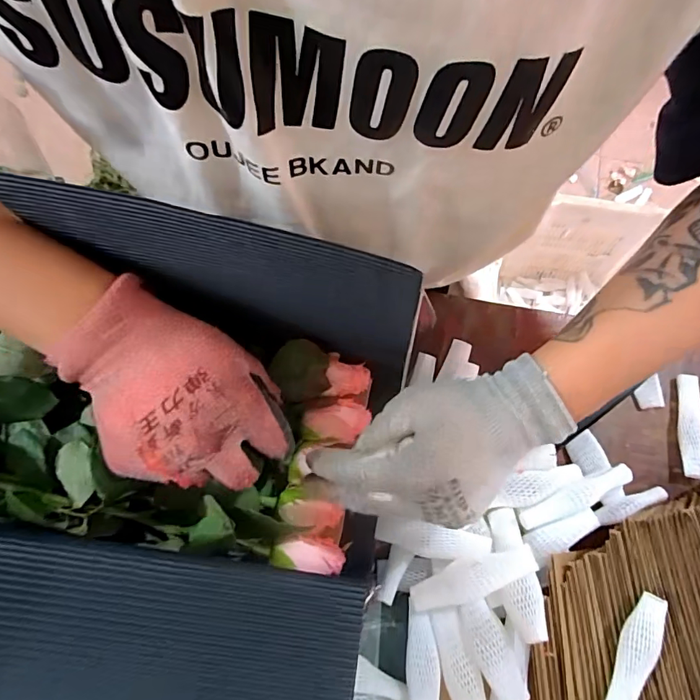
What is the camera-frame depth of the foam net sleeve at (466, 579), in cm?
33.6
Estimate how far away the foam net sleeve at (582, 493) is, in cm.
36.3
